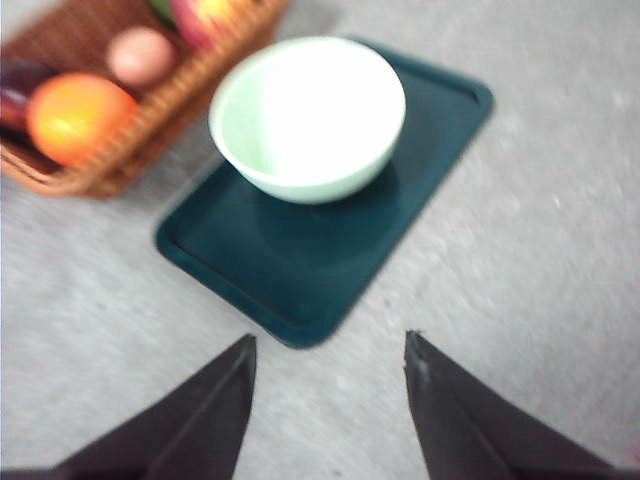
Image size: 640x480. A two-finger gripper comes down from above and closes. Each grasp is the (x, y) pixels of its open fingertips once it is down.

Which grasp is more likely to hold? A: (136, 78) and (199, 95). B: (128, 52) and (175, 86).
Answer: B

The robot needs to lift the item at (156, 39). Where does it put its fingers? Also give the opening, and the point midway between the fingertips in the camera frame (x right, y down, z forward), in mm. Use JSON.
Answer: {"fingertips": [[125, 97], [181, 49]], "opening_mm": 73, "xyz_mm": [-163, -155, 424]}

